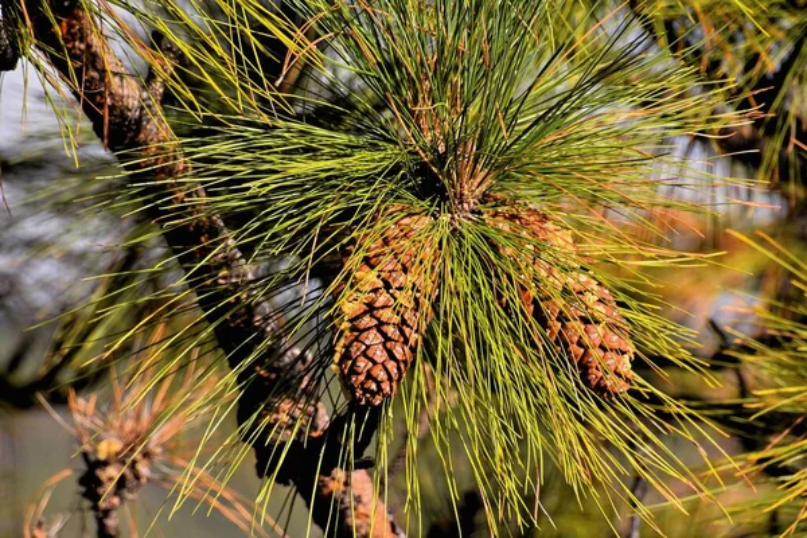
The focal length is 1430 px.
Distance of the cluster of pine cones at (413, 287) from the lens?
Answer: 76.1 cm.
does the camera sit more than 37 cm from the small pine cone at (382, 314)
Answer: Yes.
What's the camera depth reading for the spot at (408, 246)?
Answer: 75.4 cm.
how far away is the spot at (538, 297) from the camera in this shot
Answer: 76.5 cm.
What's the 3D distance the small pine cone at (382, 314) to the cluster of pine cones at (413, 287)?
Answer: 3.6 cm.
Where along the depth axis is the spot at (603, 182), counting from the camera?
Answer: 84.1 cm.
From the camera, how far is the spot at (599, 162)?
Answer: 81.5 cm.
